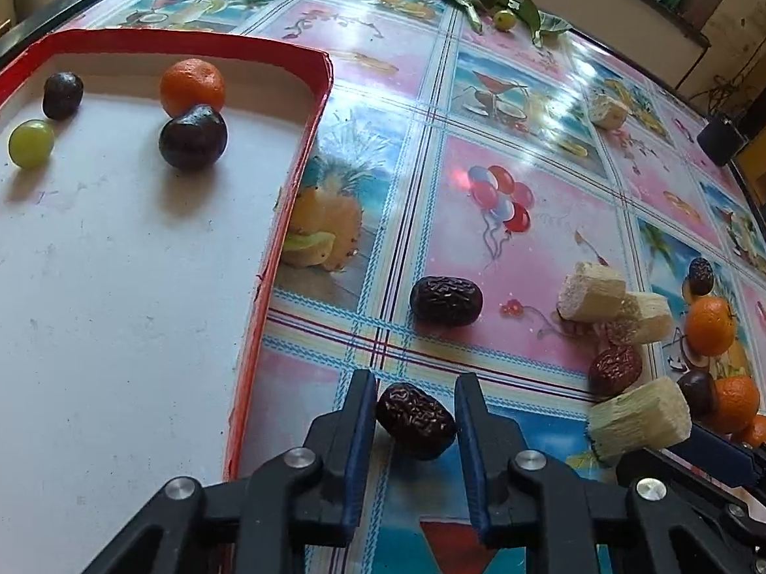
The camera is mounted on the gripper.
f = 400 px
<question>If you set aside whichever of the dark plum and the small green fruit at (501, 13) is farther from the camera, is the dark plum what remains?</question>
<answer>Yes.</answer>
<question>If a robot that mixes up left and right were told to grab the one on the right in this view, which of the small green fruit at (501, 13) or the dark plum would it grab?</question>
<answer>The dark plum.</answer>
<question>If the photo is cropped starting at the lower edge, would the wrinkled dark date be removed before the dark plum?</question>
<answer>Yes.</answer>
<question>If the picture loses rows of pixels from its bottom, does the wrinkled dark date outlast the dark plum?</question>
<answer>No.</answer>
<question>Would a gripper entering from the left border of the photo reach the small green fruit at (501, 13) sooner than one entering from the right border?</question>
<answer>No.</answer>
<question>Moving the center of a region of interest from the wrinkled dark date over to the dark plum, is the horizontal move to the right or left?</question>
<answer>Left.</answer>
